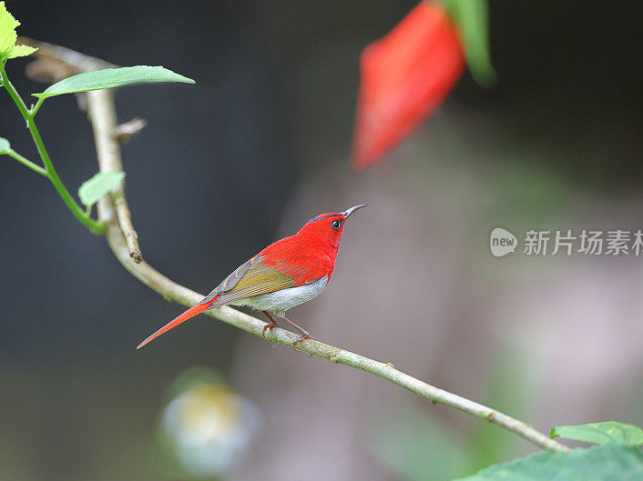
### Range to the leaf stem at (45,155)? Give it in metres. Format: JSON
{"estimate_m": 0.408}

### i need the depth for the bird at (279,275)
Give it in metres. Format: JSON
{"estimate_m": 0.426}

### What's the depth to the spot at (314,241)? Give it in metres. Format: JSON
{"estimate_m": 0.428}

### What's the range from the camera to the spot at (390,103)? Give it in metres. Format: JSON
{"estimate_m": 0.486}

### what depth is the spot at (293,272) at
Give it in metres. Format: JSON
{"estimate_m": 0.423}

